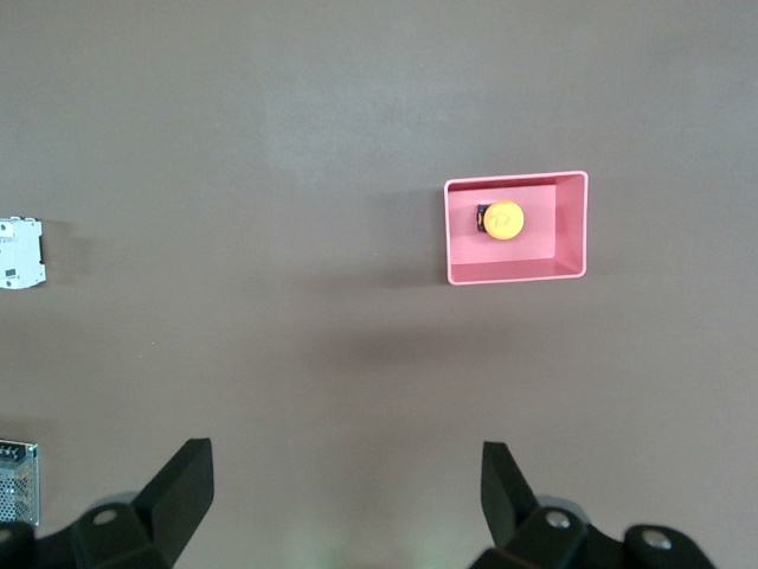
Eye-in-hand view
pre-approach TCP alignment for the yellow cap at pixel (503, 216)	right: 0.135 m and up: 0.095 m
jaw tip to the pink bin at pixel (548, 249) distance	0.444 m
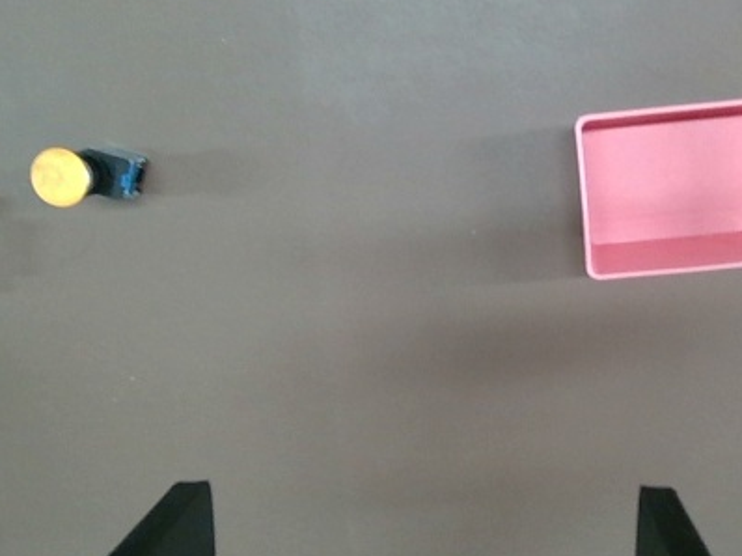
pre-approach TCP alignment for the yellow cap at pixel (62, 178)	left: 0.262 m and up: 0.065 m
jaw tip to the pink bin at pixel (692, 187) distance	0.421 m
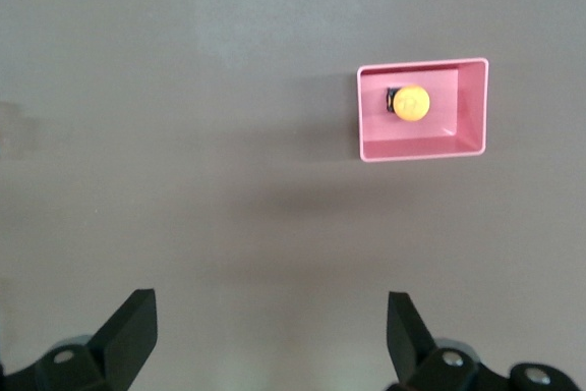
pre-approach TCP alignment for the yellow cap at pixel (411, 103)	right: 0.133 m and up: 0.088 m
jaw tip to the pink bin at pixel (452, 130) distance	0.422 m
